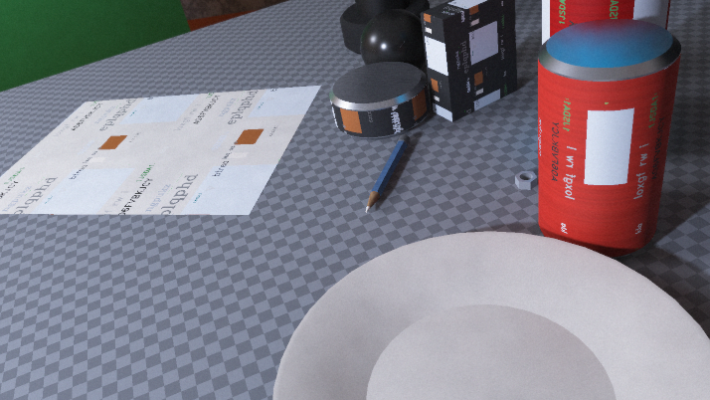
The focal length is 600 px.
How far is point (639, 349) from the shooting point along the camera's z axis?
0.294m

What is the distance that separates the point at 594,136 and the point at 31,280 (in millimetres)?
396

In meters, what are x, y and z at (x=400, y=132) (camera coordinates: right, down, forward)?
(0.037, -0.056, 0.506)

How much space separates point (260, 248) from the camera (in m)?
0.424

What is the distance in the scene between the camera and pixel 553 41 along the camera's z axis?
1.056 feet

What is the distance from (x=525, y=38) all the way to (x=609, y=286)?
363 mm

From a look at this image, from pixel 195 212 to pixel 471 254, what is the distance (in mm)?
227

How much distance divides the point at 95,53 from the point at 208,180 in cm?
127.5

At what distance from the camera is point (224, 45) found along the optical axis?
2.516ft

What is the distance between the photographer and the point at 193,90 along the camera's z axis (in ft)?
2.198

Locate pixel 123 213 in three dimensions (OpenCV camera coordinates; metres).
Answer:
(-0.191, 0.011, 0.491)

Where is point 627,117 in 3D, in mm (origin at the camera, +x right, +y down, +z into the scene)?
(132, -40, 299)

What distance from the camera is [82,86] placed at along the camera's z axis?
2.448ft

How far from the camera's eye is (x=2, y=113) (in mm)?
722

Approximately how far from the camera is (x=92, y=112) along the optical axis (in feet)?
2.201

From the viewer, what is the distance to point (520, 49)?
1.966 feet
